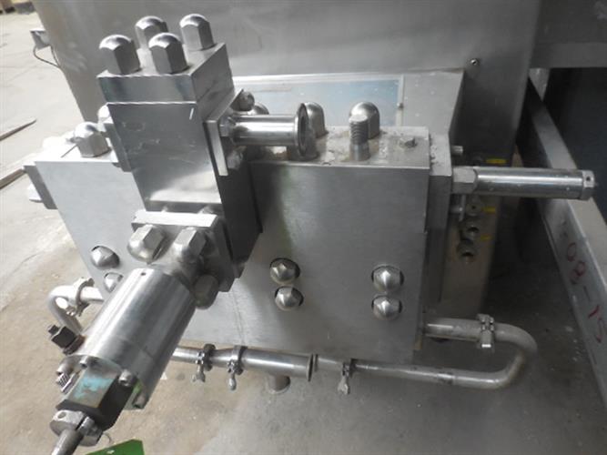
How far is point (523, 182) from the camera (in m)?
0.51
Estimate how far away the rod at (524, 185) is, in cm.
53.0
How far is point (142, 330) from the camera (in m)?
0.37
